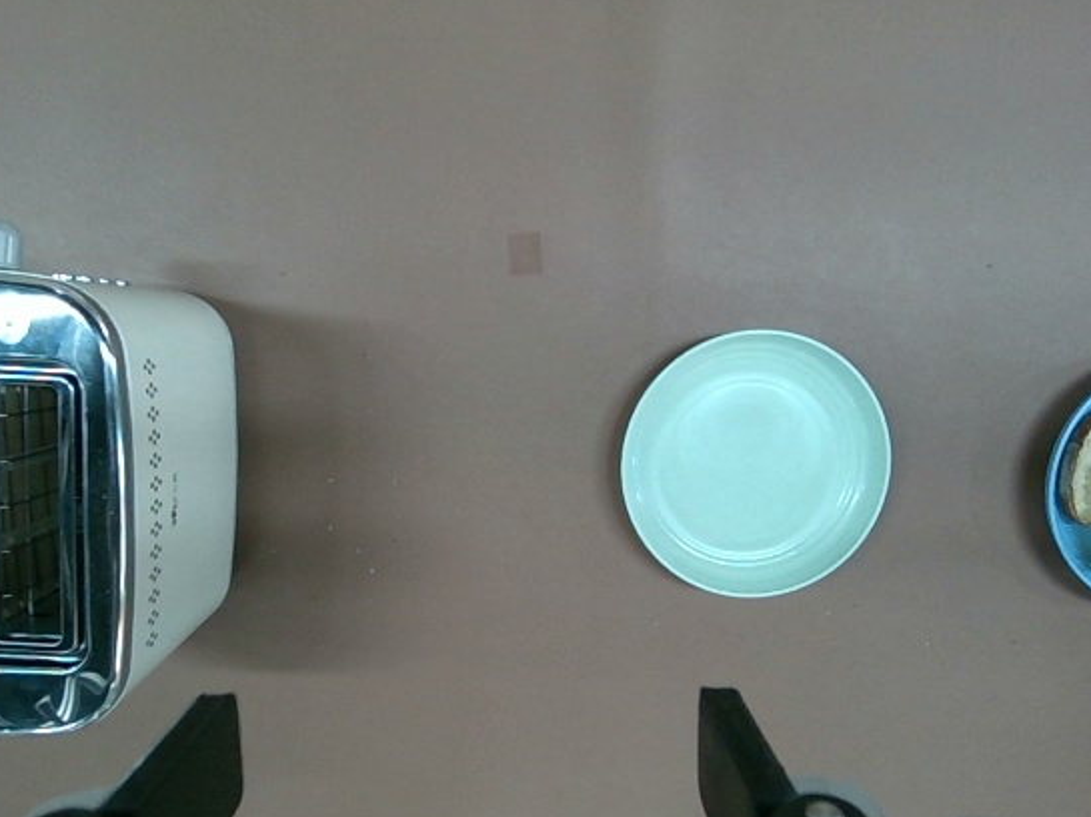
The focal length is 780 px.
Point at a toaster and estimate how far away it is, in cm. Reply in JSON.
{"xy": [83, 387], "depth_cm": 39.2}
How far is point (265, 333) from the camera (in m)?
0.573
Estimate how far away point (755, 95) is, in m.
0.560
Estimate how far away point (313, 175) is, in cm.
56.1
